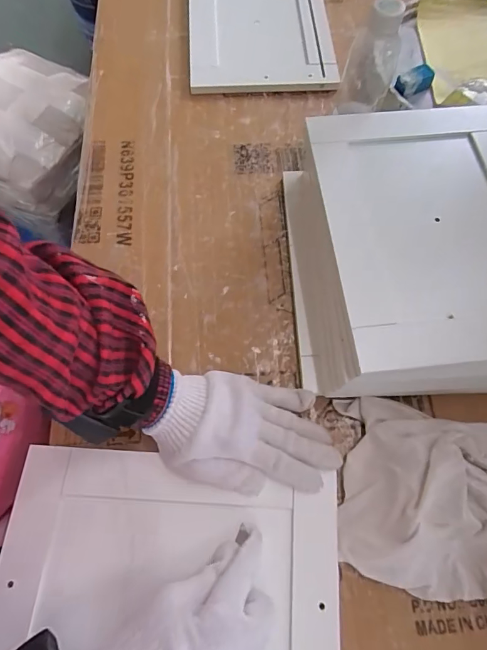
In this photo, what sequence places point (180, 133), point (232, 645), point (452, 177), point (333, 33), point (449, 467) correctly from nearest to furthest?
point (232, 645)
point (449, 467)
point (452, 177)
point (180, 133)
point (333, 33)

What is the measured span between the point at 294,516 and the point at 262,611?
7.8 cm

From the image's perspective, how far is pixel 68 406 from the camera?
298 mm

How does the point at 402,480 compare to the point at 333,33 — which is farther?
the point at 333,33

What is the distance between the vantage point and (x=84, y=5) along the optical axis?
1.288 metres

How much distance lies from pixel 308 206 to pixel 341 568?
0.377m

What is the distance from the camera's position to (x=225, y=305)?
18.31 inches

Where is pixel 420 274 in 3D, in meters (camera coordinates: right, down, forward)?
(0.249, -0.072, 0.563)

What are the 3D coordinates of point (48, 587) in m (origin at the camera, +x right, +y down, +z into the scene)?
(-0.164, 0.220, 0.361)

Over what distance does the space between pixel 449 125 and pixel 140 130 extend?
1.295 feet

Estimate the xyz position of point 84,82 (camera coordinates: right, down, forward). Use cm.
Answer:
(-30.4, -46.7, 77.5)

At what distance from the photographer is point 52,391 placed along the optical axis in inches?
10.33

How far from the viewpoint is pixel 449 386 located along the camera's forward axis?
14.99 inches

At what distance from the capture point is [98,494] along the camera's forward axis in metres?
0.385

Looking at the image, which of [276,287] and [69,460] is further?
[276,287]

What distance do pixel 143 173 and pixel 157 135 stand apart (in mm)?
72

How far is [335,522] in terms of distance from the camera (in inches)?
14.53

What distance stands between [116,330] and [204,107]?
1.309 feet

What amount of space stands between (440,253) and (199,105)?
39.1 cm

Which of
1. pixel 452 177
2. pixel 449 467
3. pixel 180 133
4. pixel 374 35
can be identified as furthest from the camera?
pixel 180 133

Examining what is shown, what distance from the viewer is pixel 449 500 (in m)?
0.348

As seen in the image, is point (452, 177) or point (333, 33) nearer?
point (452, 177)

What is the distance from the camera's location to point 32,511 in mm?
387
